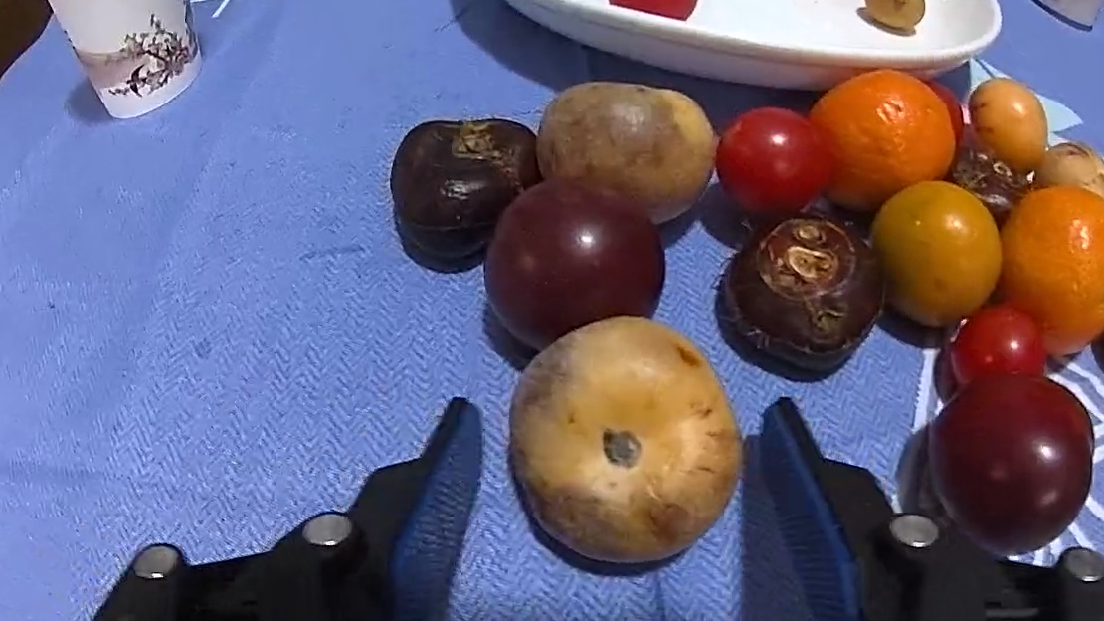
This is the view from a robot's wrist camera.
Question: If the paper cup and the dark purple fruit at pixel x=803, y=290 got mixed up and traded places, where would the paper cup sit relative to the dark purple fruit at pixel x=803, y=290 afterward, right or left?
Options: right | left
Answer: right

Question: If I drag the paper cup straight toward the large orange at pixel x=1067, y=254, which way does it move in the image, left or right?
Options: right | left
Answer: right

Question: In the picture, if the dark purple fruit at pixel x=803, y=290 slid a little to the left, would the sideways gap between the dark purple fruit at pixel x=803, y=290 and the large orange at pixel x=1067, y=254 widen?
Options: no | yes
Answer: yes

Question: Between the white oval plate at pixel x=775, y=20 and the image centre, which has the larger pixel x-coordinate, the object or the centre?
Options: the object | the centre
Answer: the object

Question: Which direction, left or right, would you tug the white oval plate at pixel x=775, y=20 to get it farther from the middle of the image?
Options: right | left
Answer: right

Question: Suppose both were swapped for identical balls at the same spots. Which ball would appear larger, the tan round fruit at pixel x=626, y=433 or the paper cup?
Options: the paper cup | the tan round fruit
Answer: the tan round fruit

